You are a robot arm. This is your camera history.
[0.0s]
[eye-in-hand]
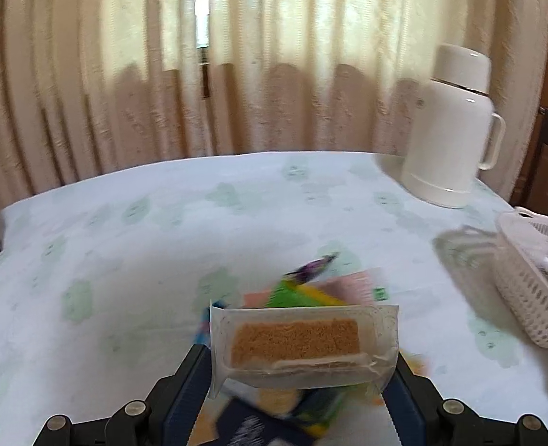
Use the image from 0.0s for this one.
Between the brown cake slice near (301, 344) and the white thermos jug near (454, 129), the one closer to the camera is the brown cake slice.
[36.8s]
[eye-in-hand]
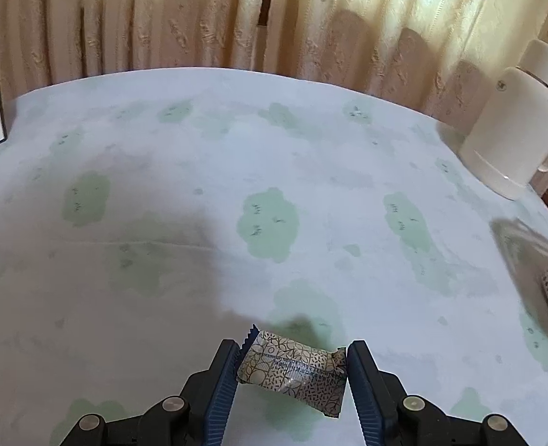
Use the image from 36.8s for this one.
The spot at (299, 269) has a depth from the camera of 7.3 inches.
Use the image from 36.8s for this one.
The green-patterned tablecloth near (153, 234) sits 7.4 inches from the camera.
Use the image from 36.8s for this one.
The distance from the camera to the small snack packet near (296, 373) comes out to 4.3 inches.
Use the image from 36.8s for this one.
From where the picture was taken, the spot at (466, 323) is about 6.7 inches away.
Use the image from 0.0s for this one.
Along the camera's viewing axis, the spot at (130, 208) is 15.3 inches out.
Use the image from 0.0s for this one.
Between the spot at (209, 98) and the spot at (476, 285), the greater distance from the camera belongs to the spot at (209, 98).
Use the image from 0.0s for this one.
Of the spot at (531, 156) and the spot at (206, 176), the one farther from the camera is the spot at (531, 156).
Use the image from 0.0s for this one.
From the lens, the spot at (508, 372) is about 6.5 inches away.
